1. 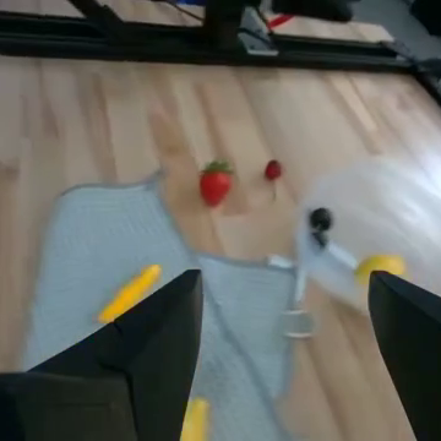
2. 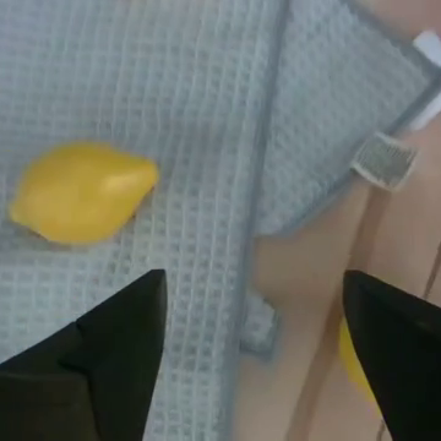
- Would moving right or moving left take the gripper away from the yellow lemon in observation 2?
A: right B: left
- A
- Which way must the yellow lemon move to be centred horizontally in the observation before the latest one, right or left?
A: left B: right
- A
